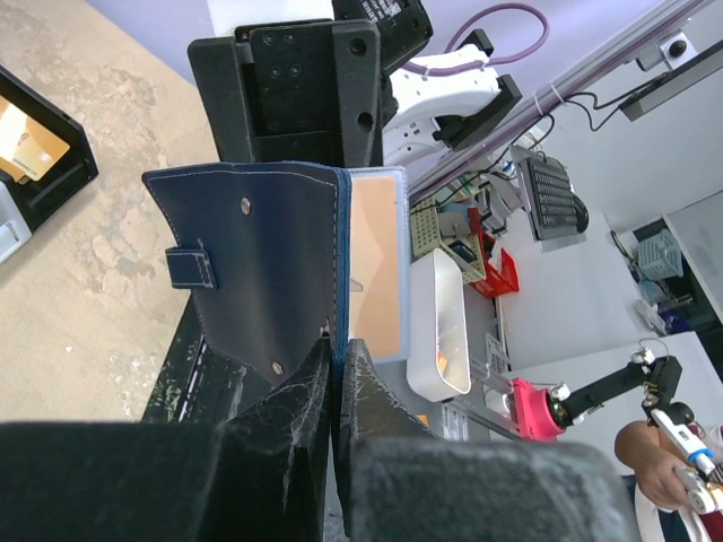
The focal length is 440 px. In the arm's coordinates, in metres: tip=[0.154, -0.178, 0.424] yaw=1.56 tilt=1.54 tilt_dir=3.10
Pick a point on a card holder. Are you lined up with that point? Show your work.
Card holder: at (260, 254)
Going straight down, the gripper lands at: (27, 527)
Gap right in the image ≈ -0.028 m (measured parallel to the ground, though from here the point appears right of the landing spot)
Gap up in the image ≈ 0.036 m
Image right, in the arm's axes = (cos(yaw), sin(yaw)) = (cos(1.56), sin(1.56)) = (0.011, 1.000)
Image up, in the arm's axes = (-sin(yaw), cos(yaw)) = (-1.000, 0.011)
Move = gap right × image right + gap up × image up = -0.028 × (0.011, 1.000) + 0.036 × (-1.000, 0.011) = (-0.036, -0.028) m
New position = tip + move = (0.154, -0.178) + (-0.036, -0.028) = (0.118, -0.206) m
Distance to move = √((-0.036)² + (-0.028)²) = 0.046 m
Lined up (within 0.02 m)? 0.046 ≥ 0.02, so no
